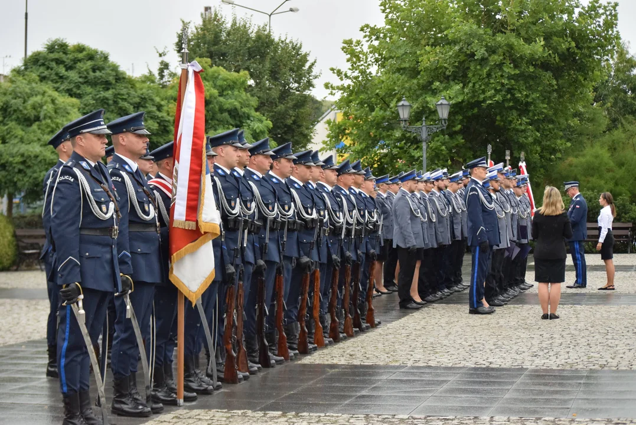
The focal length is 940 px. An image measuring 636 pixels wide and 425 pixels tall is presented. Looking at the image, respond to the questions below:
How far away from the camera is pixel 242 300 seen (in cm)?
876

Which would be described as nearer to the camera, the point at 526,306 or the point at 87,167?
the point at 87,167

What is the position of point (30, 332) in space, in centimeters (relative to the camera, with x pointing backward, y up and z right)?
(-1274, -162, -389)

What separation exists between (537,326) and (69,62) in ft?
72.5

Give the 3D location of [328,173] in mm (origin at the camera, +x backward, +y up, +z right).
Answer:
(-12312, 513, 131)

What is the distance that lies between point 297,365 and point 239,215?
173 cm

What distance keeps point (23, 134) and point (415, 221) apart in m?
14.5

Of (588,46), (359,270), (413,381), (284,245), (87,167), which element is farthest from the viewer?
(588,46)

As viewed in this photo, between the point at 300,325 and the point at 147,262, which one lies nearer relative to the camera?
the point at 147,262

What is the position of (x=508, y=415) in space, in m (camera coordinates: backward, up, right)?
(-7.03, -1.51, 1.42)

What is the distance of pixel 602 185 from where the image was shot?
36594mm

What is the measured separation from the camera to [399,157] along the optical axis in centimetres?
3531

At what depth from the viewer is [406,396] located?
784 centimetres

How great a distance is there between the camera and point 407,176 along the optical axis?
15734 millimetres

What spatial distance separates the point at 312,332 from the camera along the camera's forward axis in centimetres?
1106

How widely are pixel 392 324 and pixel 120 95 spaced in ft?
66.4

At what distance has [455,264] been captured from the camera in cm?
1886

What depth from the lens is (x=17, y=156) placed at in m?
25.4

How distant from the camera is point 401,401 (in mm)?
7664

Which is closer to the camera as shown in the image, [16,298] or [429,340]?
[429,340]

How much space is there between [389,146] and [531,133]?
17.6 feet

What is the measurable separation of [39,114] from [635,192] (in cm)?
2312

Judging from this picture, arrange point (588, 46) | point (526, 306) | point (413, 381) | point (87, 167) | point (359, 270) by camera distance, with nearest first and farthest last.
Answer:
point (87, 167) < point (413, 381) < point (359, 270) < point (526, 306) < point (588, 46)
